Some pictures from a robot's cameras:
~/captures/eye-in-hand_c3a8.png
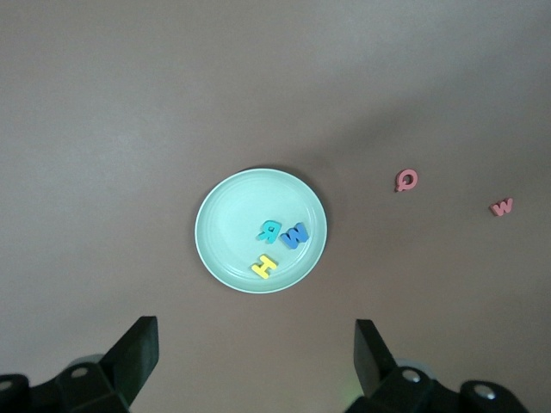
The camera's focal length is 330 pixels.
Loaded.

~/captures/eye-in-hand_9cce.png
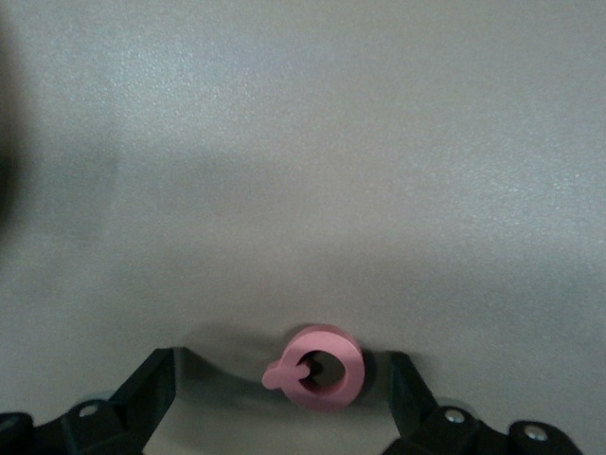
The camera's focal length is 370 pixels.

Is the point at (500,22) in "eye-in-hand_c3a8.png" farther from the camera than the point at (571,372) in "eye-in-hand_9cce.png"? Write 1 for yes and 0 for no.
1

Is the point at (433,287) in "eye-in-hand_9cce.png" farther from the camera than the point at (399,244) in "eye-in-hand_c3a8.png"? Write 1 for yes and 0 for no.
0

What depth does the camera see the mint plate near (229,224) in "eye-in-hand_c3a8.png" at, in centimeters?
51.7

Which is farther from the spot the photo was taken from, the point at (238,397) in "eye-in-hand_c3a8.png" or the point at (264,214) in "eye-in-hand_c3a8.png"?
point at (238,397) in "eye-in-hand_c3a8.png"

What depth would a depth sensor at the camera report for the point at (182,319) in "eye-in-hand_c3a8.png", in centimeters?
55.2

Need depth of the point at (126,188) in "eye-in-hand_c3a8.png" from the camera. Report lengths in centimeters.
48.6

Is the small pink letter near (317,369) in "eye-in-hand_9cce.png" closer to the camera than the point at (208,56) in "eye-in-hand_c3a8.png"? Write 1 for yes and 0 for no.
1

